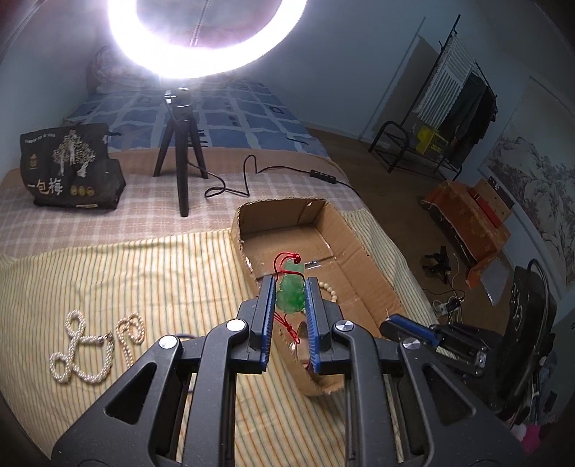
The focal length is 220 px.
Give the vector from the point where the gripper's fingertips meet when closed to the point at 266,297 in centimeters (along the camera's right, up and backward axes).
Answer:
(-1.0, 0.2, 3.3)

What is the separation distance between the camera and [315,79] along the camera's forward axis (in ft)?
4.755

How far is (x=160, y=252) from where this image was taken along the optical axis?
0.274 metres

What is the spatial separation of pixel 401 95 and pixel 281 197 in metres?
2.097

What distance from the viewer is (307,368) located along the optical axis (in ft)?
0.724

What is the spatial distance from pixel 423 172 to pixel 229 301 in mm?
2605

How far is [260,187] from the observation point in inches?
17.59

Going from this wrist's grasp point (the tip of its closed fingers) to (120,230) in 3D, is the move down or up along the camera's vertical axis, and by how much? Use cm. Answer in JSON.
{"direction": "up", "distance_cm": 2.8}

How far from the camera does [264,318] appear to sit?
0.275 feet

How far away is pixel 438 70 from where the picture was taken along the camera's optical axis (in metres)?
1.131

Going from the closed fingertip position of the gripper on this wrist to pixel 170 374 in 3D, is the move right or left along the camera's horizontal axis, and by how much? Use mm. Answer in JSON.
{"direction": "left", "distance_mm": 37}

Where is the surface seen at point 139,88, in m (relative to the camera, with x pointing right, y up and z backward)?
(-0.671, 0.622, -0.683)

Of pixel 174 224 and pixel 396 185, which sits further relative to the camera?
pixel 396 185

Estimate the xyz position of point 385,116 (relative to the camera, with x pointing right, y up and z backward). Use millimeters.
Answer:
(981, 1108, -1883)

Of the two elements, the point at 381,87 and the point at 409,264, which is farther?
the point at 381,87

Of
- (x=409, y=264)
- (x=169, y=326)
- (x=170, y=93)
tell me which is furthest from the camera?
(x=409, y=264)

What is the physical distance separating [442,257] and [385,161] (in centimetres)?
115.5

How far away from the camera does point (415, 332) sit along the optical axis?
160mm

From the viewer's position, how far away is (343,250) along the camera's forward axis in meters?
0.358

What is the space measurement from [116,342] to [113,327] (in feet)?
0.064

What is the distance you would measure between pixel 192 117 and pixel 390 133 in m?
2.116

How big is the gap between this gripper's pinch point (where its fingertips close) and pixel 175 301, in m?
0.189

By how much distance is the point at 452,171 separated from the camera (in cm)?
240.0

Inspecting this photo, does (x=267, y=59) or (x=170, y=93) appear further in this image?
(x=267, y=59)

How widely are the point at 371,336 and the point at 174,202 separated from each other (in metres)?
0.370

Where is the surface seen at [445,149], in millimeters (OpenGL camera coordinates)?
(1708, 834, -1867)

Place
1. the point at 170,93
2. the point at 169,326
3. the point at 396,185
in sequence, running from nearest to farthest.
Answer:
the point at 169,326, the point at 170,93, the point at 396,185
